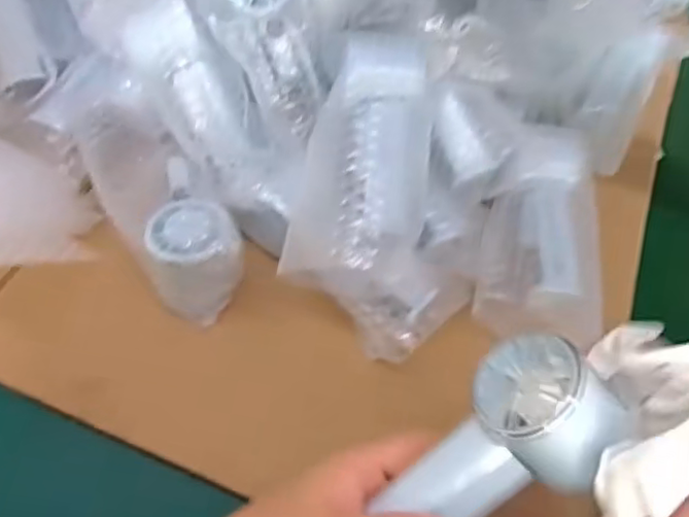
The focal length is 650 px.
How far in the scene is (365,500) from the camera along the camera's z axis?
0.318 meters

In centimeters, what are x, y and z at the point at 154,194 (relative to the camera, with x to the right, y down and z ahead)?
(-13.7, -4.6, 47.1)

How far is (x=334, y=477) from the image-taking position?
32.0cm

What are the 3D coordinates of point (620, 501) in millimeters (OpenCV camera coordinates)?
(119, 105, 281)

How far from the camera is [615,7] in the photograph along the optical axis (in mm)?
578

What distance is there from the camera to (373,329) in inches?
17.01

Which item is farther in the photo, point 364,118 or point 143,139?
point 143,139

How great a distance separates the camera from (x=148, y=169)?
481 mm

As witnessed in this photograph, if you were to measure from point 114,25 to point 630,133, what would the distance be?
44.0cm

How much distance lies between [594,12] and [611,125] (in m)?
0.100

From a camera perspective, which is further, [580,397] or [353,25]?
[353,25]

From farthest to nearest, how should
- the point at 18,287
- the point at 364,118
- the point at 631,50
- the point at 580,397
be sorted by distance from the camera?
the point at 631,50 → the point at 18,287 → the point at 364,118 → the point at 580,397

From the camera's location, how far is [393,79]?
46.1cm

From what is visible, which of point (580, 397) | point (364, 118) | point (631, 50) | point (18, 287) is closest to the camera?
point (580, 397)

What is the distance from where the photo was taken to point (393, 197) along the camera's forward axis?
46.8 centimetres

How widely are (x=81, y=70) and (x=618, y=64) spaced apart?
0.472 m

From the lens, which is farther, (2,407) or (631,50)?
(631,50)

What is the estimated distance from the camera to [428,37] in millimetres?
489

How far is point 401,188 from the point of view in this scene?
0.471m

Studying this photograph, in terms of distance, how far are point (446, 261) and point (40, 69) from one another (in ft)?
1.189

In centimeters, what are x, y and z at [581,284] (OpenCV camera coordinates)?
(17.4, 1.9, 47.8)

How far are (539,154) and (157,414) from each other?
0.354m

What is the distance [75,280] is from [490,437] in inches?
13.26
